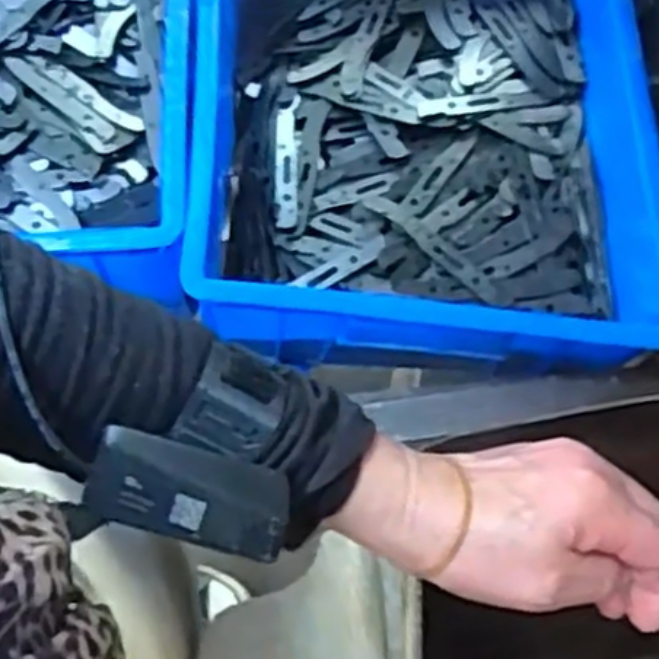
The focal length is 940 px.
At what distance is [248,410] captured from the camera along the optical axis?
0.363 m

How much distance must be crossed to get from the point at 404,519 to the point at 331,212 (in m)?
0.341

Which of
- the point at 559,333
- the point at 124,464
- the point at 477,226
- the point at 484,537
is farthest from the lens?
the point at 477,226

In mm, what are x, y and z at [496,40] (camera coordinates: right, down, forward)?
(128, -222, 714)

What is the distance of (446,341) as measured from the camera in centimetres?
58.0

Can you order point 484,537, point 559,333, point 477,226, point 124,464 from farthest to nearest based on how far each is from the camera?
point 477,226 → point 559,333 → point 484,537 → point 124,464

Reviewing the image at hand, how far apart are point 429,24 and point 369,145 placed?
0.387 ft

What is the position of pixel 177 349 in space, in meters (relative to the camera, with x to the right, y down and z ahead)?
(-0.059, 0.007, 0.358)

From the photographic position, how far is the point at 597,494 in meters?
0.378

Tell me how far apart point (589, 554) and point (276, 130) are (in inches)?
16.17

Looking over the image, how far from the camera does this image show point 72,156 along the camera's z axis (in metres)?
0.685

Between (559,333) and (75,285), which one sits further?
(559,333)

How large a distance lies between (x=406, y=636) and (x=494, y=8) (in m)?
0.469

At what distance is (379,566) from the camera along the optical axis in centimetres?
55.2

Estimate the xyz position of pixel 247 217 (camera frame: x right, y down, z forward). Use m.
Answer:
(-0.059, -0.080, 0.663)

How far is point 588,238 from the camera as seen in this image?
0.653 metres

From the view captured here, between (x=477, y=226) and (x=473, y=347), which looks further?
(x=477, y=226)

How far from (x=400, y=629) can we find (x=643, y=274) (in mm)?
289

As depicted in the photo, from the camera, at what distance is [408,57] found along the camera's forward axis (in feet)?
2.406

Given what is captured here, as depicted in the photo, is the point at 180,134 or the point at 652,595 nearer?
the point at 652,595

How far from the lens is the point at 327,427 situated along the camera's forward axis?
37.4 cm

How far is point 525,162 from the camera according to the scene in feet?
2.227

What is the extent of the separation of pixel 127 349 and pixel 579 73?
0.478m
